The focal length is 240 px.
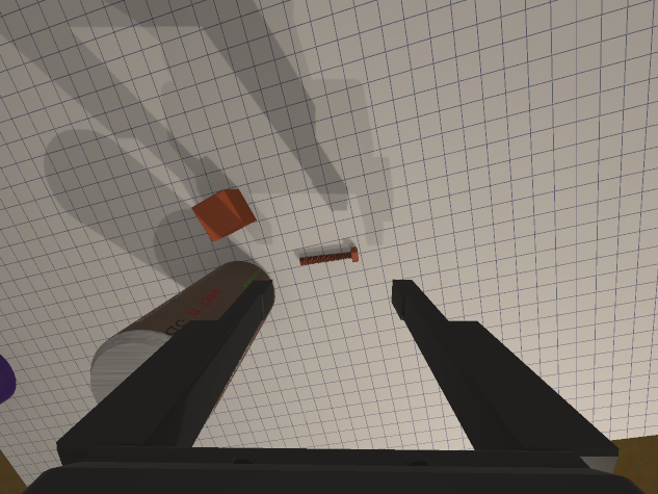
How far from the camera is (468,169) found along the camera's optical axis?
20.0cm

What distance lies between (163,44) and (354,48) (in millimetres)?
151

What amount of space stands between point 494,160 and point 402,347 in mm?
191

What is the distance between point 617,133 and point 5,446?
2.433 feet

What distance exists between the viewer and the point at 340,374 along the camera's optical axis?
0.836 ft

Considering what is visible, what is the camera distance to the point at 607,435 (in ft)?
0.843

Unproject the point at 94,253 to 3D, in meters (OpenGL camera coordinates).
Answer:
(-0.232, -0.007, -0.235)

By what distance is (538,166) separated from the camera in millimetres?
197

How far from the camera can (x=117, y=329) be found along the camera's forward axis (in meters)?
0.254

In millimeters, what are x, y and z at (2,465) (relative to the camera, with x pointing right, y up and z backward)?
(-1749, -1175, -1267)

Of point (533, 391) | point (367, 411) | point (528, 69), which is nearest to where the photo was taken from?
point (533, 391)

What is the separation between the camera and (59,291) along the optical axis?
0.810ft

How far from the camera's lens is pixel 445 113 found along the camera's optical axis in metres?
0.191

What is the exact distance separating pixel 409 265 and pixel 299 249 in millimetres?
103

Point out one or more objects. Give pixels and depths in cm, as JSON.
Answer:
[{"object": "bolt", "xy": [331, 257], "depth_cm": 21.4}, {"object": "cube", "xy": [224, 213], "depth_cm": 18.7}]

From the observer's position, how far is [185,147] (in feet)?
0.679

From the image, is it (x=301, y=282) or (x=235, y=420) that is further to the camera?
(x=235, y=420)

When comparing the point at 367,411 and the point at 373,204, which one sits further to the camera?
the point at 367,411
